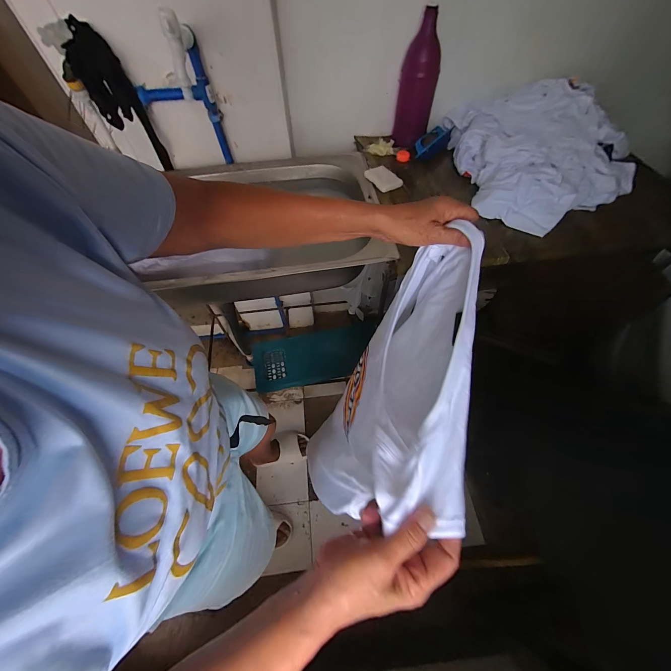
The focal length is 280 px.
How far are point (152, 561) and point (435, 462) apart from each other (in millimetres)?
226

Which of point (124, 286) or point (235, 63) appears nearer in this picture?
point (124, 286)

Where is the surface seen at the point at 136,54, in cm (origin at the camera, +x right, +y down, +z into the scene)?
(-47.4, -67.0, 67.4)

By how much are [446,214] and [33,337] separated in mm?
379

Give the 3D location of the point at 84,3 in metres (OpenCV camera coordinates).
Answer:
(-0.543, -0.720, 0.613)

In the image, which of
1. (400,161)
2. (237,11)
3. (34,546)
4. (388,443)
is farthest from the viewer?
(400,161)

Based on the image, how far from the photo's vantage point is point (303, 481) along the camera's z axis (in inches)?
42.80

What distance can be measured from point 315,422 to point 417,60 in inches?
45.62

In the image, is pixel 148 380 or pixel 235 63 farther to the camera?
pixel 235 63

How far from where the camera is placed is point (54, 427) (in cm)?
14.2

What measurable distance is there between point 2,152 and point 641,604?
137.0 cm

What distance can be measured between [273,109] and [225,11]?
0.165 meters

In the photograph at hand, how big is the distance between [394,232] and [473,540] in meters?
1.130

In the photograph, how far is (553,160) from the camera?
578 millimetres

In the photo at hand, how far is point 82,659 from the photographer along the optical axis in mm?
149

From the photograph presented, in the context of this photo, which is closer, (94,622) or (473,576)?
(94,622)

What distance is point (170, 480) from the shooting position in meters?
0.204

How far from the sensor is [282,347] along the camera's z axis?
3.558 ft

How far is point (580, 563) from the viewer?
0.846m

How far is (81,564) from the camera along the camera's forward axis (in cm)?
14.0

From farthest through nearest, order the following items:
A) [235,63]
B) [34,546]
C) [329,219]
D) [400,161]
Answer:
[400,161] > [235,63] > [329,219] > [34,546]

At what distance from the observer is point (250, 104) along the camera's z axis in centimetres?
65.3

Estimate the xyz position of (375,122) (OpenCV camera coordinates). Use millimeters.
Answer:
(111, -596, 792)
